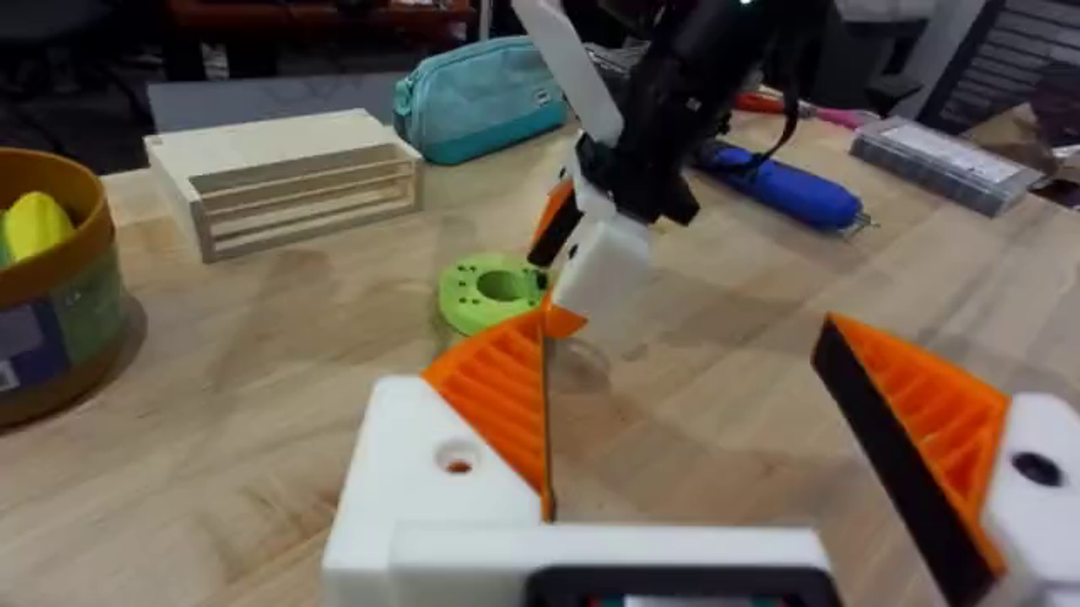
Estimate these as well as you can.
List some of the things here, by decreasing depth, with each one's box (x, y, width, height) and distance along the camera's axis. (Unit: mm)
1. teal pencil case: [393, 35, 174, 130]; 626 mm
2. wooden crate: [145, 110, 277, 153]; 460 mm
3. green round plastic part: [439, 253, 108, 83]; 434 mm
4. yellow object: [3, 192, 71, 69]; 321 mm
5. brown plastic tub: [0, 148, 125, 279]; 300 mm

